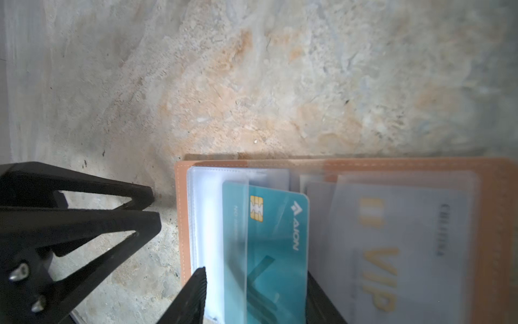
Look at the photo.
**Question:** In image terms, which way, right or left, should the gripper shift to go from the teal credit card at <277, 252> over to the pale VIP card at <406, 238>?
**Answer:** right

**Question:** Were the wrist camera rolled upside down about its lens axis, would the teal credit card at <277, 252> show up to the right or left of the pale VIP card at <406, 238>?
**Answer:** right

